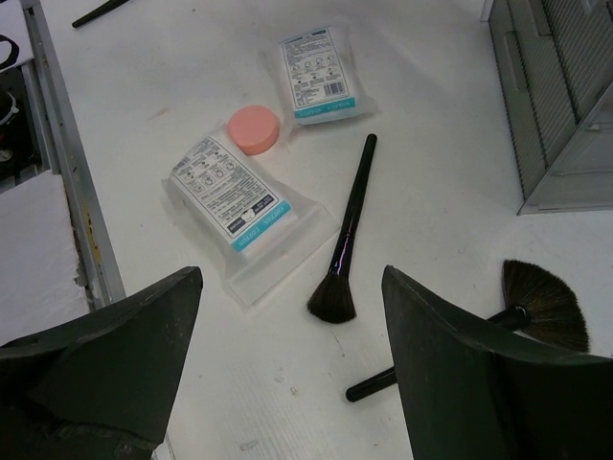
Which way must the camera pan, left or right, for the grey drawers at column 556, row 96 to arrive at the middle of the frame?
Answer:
right
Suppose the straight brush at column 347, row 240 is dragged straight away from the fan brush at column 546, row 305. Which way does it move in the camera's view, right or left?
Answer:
left
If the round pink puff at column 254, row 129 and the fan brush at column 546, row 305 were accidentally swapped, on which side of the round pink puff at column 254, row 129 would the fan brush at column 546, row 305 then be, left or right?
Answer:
left
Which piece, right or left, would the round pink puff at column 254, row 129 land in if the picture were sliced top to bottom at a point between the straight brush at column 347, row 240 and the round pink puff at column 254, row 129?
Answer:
left
